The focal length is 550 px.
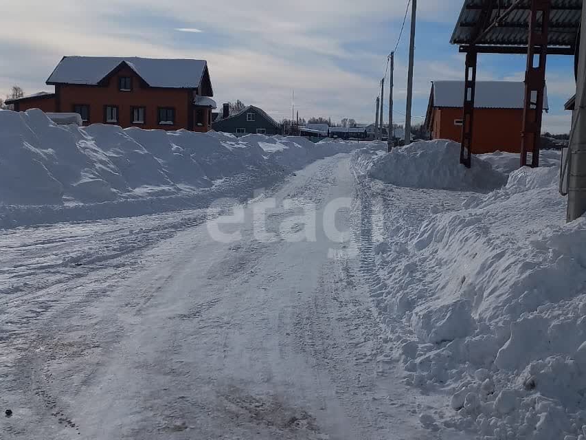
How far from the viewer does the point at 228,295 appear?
23.1ft

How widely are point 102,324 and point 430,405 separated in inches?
138

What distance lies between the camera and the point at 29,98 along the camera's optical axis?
46.9 metres

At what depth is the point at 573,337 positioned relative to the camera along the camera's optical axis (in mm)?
4182

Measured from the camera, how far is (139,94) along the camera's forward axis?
46268 millimetres

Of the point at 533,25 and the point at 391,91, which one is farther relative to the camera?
the point at 391,91

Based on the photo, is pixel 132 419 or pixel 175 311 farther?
pixel 175 311

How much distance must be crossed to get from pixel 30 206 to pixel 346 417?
9.78 metres

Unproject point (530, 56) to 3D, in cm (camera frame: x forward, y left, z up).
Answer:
(1513, -649, 449)

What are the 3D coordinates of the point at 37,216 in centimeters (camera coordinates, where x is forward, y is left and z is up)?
(1135, 522, 6)

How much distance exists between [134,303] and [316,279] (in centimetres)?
254

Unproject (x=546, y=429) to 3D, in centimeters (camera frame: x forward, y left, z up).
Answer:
(364, -167, -138)

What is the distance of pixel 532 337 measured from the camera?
14.5ft

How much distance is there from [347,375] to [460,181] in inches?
683

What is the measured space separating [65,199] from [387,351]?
32.4ft

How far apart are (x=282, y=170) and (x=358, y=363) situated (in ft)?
70.5

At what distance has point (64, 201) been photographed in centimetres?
1272

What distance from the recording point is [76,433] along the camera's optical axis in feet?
12.6

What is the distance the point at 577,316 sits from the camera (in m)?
4.31

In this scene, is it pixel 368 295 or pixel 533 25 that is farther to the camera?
pixel 533 25

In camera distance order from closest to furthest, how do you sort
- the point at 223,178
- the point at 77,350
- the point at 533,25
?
the point at 77,350
the point at 533,25
the point at 223,178

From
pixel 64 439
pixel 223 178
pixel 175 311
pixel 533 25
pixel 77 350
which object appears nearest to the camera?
pixel 64 439

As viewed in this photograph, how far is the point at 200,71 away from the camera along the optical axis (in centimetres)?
4746
